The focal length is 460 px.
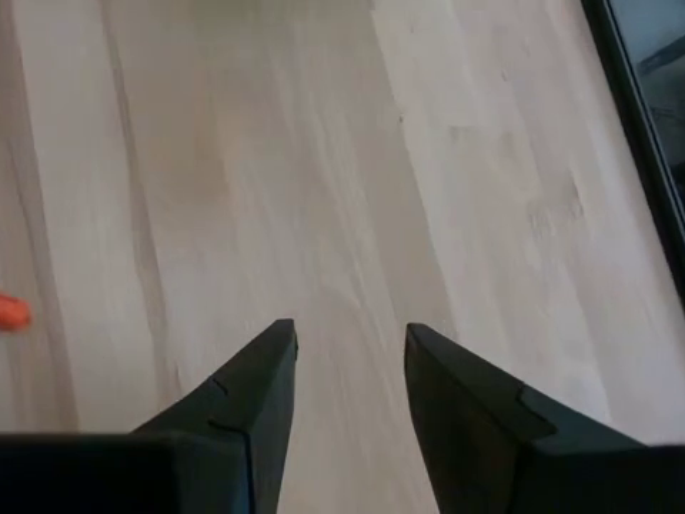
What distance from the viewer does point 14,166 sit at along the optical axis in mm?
207

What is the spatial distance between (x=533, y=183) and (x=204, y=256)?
290mm

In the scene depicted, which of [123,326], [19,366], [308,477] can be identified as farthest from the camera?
[308,477]

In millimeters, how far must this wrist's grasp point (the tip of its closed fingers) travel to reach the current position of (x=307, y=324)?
160

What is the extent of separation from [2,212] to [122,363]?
0.290 feet

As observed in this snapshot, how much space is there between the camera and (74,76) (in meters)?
0.23

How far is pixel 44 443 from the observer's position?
0.03m

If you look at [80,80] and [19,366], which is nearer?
[19,366]

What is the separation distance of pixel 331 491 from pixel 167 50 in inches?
10.42

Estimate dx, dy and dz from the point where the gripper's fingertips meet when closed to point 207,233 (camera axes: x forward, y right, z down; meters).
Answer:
(0.139, -0.077, -0.032)

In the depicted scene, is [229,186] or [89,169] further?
[229,186]

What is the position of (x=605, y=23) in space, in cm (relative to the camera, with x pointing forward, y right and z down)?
(50.9, 27.8, -24.7)

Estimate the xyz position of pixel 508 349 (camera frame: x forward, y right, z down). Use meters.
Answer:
(0.344, 0.120, 0.067)

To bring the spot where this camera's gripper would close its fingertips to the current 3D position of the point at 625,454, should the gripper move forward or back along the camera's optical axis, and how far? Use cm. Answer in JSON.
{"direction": "back", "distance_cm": 6.5}

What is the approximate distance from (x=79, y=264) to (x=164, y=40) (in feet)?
0.46

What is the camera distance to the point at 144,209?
0.767 ft

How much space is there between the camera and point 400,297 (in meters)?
0.30

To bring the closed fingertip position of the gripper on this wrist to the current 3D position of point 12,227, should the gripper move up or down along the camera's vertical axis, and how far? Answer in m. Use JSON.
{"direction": "up", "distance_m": 0.033}

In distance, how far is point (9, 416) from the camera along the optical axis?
0.18 meters

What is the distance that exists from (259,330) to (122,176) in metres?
0.11

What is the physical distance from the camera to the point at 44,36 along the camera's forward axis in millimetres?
227

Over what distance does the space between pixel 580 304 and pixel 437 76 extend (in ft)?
0.73

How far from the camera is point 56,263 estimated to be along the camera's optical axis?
207 millimetres

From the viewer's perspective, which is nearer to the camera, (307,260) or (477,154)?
(307,260)

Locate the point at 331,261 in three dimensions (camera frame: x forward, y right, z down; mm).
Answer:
(285, -7, 3)

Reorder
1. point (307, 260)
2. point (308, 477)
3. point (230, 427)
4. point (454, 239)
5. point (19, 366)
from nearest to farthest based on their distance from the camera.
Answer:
point (230, 427)
point (19, 366)
point (308, 477)
point (307, 260)
point (454, 239)

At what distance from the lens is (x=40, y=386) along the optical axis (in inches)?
7.62
